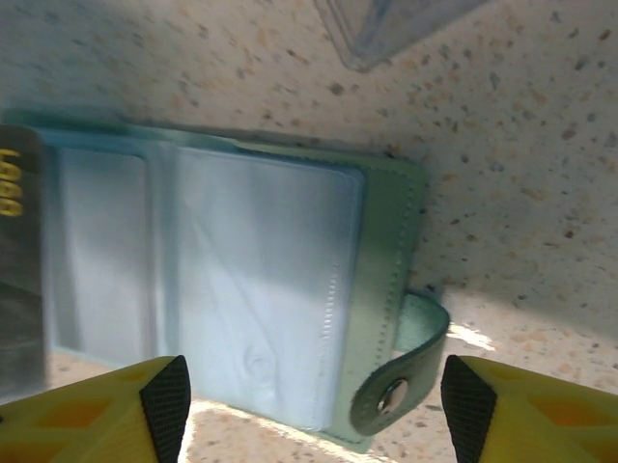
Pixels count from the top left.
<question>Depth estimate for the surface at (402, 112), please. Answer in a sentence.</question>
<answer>The distance between the camera and the surface at (402, 112) comes out to 4.2 inches.</answer>
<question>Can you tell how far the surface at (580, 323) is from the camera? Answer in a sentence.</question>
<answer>From the viewpoint of this photo, the surface at (580, 323) is 4.3 inches away.</answer>
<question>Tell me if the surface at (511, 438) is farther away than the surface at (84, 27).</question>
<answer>No</answer>
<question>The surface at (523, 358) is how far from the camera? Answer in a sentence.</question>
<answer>The estimated depth of the surface at (523, 358) from the camera is 4.6 inches.</answer>
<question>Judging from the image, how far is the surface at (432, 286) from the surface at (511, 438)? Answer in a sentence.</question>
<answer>Measured in 3D, the distance from the surface at (432, 286) to the surface at (511, 438) is 2.3 inches.</answer>
